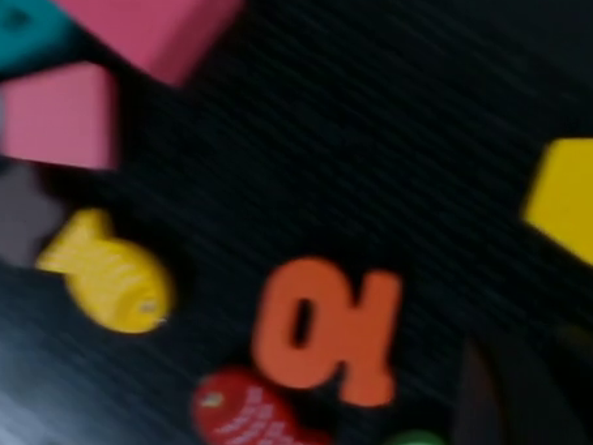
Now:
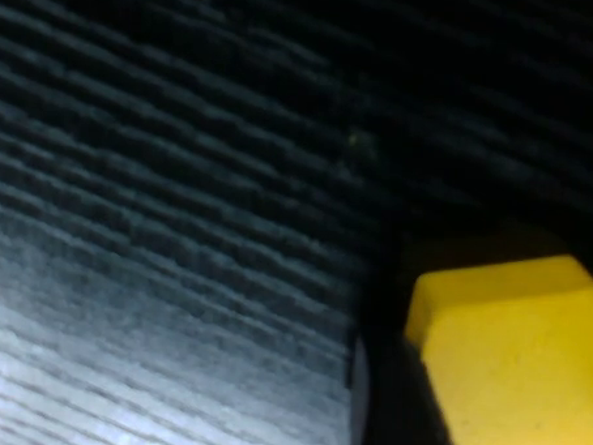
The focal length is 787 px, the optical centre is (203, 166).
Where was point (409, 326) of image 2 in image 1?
on the gripper
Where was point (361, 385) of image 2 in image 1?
on the gripper
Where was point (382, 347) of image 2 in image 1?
on the gripper
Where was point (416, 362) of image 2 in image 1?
on the gripper
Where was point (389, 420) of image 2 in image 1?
on the gripper
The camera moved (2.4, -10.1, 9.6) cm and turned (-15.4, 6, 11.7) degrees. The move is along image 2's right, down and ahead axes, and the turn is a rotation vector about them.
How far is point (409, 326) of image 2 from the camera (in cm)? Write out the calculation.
Same point in image 1: it moves with the camera, so can't triangulate
Depth ≈ 11.7 cm
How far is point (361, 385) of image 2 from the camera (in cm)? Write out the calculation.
Same point in image 1: it moves with the camera, so can't triangulate
Depth ≈ 9.6 cm
